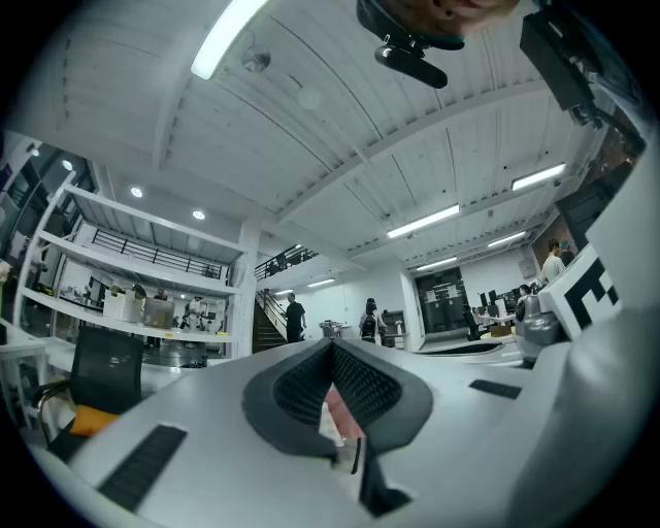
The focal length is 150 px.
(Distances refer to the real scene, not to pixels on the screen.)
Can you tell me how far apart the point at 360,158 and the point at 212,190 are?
6.418ft

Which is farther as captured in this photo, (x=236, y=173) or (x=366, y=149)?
(x=236, y=173)

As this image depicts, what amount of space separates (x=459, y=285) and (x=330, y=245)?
4871mm

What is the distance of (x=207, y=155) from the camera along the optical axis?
1.33m

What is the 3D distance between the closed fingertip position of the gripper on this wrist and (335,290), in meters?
4.91

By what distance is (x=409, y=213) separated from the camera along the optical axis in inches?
99.92

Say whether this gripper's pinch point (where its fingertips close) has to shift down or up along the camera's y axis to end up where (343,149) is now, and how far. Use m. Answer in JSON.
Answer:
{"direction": "up", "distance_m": 1.355}

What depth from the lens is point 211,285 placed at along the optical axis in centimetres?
110.9

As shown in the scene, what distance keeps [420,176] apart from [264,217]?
2361 millimetres

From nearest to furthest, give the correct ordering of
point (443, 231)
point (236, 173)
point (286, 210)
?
point (236, 173)
point (286, 210)
point (443, 231)

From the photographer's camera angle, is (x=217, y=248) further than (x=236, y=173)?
No

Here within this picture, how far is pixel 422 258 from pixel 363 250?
218.2cm

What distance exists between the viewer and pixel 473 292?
415.4cm

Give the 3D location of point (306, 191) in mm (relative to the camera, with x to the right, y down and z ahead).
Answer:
(-316, -1022, 2030)

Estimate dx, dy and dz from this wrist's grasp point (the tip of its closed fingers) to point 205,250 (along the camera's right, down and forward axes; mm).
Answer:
(-1288, -205, 1250)

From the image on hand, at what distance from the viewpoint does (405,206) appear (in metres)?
2.37

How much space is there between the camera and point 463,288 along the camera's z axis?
14.644 feet

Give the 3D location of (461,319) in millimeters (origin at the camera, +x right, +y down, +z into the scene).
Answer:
(4599, 1905, 4309)

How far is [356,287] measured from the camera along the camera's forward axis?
4.63 meters

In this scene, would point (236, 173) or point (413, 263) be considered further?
point (413, 263)

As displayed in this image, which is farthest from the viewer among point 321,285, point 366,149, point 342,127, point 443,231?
point 321,285

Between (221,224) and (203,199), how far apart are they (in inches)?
61.16

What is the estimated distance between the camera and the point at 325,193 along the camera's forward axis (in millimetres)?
1887

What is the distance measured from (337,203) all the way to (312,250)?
1.14m

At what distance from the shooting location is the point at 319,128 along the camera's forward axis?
50.30 inches

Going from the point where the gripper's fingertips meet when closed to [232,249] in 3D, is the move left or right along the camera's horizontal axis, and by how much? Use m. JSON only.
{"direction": "left", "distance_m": 0.943}

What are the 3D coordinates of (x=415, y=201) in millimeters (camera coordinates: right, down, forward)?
(1395, -1032, 2253)
